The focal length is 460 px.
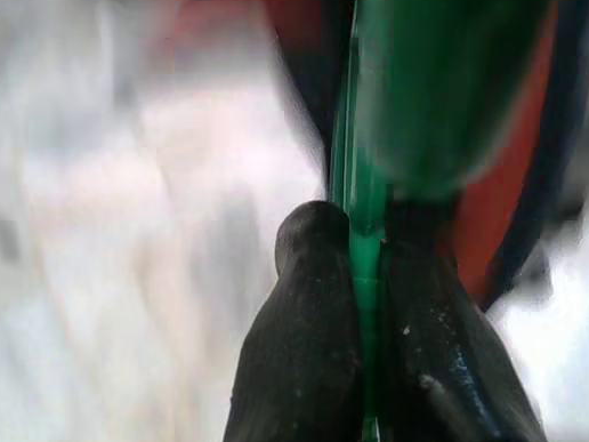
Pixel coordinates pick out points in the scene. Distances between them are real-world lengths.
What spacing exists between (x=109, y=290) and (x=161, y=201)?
18.3cm

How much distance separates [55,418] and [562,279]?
0.89 m

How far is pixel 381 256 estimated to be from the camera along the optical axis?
0.08 m

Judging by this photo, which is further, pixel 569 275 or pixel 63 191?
pixel 63 191

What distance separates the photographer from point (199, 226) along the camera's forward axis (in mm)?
851

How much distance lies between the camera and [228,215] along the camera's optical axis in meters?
0.85

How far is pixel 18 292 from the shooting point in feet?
2.84

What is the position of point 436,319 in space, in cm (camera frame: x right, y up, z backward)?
(2.0, -1.4, -6.3)

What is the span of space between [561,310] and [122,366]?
743 mm

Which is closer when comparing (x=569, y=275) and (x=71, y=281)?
(x=569, y=275)

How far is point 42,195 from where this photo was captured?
35.49 inches

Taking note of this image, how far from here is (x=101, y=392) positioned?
812 millimetres

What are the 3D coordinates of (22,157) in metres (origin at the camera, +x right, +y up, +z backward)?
(-0.532, 0.126, -0.926)

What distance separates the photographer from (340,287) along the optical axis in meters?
0.07

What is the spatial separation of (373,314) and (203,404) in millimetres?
787

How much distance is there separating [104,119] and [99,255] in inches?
10.65

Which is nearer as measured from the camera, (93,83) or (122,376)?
(122,376)

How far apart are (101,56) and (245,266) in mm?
539

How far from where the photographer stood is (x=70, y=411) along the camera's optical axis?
2.667 feet

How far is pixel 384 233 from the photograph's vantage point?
82mm

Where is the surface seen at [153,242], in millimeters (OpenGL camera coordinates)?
(-254, -39, -855)
